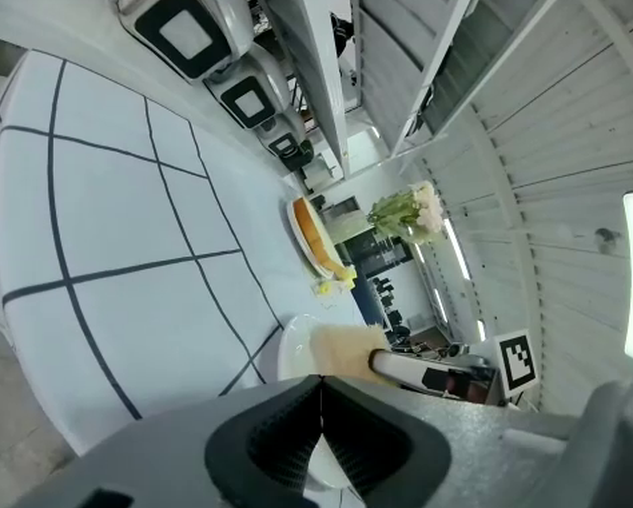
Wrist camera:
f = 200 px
[request] Which object has the greater depth, pixel (430, 276) or pixel (164, 380)? Answer in JSON.
[reply] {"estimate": "pixel (430, 276)"}
[request] What's the camera's distance to pixel (460, 395) (inches)? Answer in JSON.
[reply] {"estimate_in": 5.8}
[request] For my depth test, please say which of pixel (494, 273) and pixel (202, 215) is the farther object. Answer in JSON.
[reply] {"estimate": "pixel (494, 273)"}
[request] which one is more distant pixel (195, 276) or pixel (349, 249)
Answer in JSON.
[reply] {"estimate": "pixel (349, 249)"}
[request] Pixel (195, 276) is how far from pixel (494, 273) (inches)? Answer in JSON.
[reply] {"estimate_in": 168.5}
[request] How far would I have to move to get from pixel (349, 249) to pixel (430, 276) in a straight line (inches)? Answer in JSON.
[reply] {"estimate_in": 95.7}
